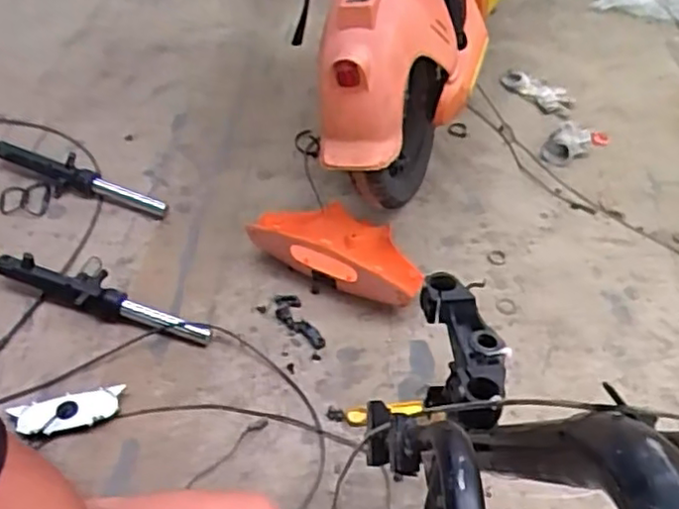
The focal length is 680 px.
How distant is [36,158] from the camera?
1.147m

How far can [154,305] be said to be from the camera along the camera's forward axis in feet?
3.391

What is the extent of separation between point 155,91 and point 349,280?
57.5 cm

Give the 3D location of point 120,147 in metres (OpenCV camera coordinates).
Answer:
(-0.395, -0.194, 1.219)

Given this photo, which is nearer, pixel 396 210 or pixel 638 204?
pixel 396 210

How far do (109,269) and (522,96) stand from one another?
0.898m

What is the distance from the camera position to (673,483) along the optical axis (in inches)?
12.23

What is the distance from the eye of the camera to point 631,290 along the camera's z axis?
1.136 metres

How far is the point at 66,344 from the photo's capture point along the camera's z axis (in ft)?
3.148

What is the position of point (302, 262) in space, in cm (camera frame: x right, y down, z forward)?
(-5.7, 1.3, 104.6)

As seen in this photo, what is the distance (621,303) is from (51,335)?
893mm

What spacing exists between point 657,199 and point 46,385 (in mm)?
1101

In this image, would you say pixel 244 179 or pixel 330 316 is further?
pixel 244 179

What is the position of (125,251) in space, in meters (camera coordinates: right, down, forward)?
(-0.341, -0.006, 1.074)

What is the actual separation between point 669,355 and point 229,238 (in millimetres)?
719

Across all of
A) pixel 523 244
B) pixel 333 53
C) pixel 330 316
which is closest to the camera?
pixel 333 53

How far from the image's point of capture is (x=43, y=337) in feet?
3.165

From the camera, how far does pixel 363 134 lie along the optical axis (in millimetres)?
944

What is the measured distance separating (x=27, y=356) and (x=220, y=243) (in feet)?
1.054

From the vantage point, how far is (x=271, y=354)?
39.24 inches

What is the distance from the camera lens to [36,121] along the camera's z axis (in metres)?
1.252

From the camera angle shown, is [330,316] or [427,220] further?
[427,220]

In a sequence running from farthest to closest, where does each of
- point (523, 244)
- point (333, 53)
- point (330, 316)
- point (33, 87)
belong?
point (33, 87), point (523, 244), point (330, 316), point (333, 53)
